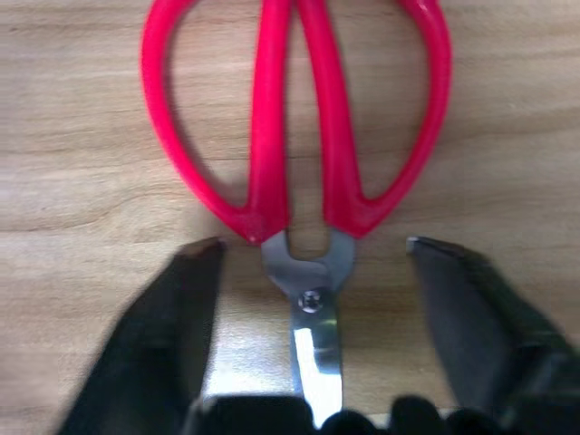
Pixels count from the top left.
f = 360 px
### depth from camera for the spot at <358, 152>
11.2 centimetres

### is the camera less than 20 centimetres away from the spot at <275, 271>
yep

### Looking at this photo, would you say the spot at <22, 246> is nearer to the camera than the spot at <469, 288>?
nope

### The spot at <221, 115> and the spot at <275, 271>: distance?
5.2 centimetres

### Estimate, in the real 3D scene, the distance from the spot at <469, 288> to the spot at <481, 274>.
0.5 centimetres

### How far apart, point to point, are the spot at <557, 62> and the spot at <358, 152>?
7.1 centimetres

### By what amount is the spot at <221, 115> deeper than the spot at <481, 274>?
3.8 centimetres

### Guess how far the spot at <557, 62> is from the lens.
11.2 centimetres

